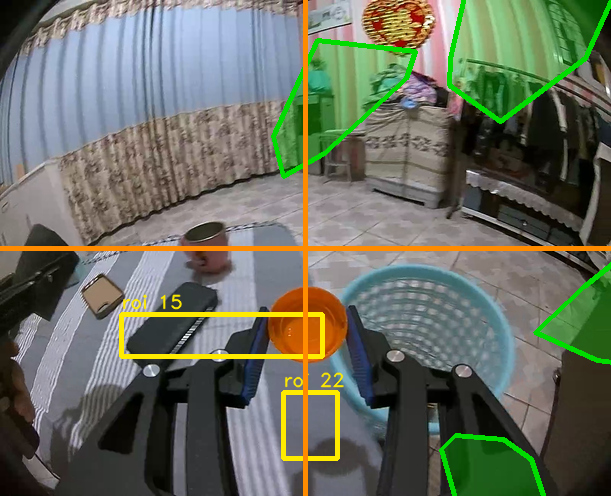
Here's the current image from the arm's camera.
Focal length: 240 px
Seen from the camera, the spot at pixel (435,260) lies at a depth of 1196 mm.
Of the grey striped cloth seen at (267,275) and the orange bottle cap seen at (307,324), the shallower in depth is the orange bottle cap.
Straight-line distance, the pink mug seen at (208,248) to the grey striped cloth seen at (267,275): 105 mm.
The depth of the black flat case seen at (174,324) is 264 mm.
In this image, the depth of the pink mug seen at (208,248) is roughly 352 mm.
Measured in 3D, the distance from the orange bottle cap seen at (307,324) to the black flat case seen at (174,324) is 242 mm.
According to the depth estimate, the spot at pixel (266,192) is 2306 mm from the camera.
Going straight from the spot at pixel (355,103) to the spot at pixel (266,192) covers 1482 mm.
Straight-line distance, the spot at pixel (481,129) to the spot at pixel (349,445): 1846 mm.
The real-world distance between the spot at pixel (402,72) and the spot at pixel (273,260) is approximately 2110 mm.
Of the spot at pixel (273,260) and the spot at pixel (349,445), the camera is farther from the spot at pixel (273,260).
